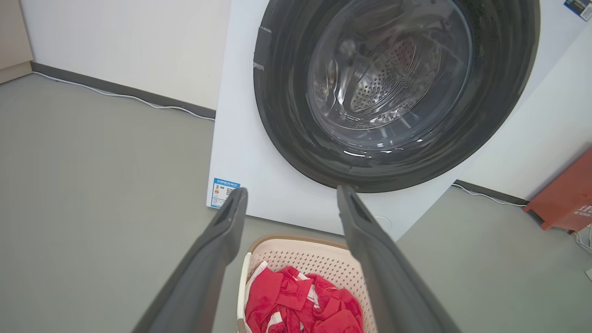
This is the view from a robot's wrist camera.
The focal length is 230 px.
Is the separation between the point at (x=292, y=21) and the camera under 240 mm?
nope
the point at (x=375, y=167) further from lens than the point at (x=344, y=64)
yep
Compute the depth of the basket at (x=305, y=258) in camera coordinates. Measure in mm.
roughly 586 mm
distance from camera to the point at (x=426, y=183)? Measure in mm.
roughly 646 mm
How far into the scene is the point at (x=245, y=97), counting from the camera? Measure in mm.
roughly 499 mm
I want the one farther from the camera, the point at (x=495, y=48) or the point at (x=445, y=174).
the point at (x=445, y=174)
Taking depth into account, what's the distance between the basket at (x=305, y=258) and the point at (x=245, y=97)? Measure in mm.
roughly 417 mm
